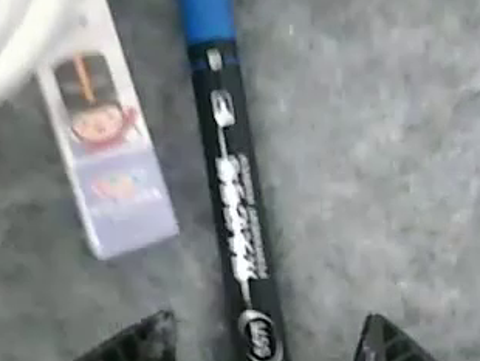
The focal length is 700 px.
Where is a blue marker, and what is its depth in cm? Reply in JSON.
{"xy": [237, 225], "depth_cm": 13.8}
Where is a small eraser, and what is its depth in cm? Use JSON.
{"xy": [106, 154], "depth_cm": 13.2}
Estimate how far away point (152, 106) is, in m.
0.148
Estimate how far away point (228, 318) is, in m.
0.146
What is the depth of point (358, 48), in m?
0.152
